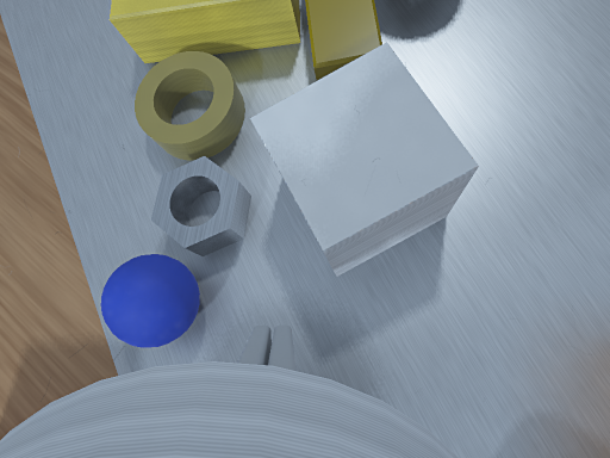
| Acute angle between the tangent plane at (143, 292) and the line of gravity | 70° |
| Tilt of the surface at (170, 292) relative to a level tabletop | 50° |
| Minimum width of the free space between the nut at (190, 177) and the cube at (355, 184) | 0.018m |
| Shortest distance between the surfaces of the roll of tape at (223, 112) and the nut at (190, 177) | 0.011m |
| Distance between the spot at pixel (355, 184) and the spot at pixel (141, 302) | 0.093m |
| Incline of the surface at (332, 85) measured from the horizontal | 0° |
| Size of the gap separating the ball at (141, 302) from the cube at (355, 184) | 0.055m |
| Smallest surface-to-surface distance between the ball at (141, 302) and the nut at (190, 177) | 0.006m |
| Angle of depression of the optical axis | 73° |
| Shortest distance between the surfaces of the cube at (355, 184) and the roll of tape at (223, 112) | 0.035m |
